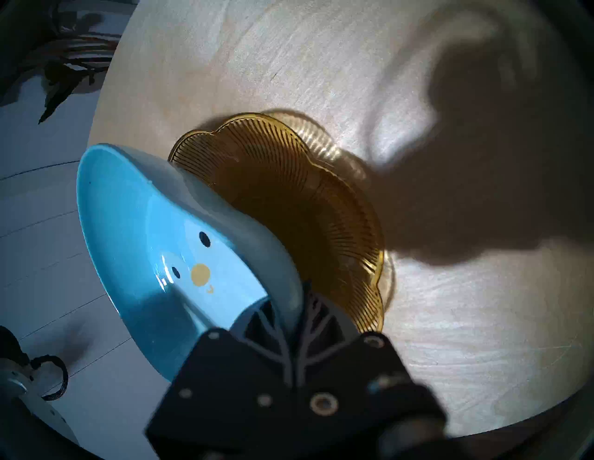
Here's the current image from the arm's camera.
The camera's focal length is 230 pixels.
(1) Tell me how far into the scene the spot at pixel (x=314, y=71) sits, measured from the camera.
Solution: Maybe 5.4 in.
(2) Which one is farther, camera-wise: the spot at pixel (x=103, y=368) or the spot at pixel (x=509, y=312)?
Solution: My answer is the spot at pixel (x=103, y=368).
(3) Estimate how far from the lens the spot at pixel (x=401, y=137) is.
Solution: It's 5.0 in away.
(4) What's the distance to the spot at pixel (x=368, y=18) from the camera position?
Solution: Depth: 4.4 in.
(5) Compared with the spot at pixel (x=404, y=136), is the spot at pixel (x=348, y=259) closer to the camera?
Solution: No
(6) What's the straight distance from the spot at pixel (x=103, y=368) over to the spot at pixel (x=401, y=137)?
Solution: Just about 84.7 in.
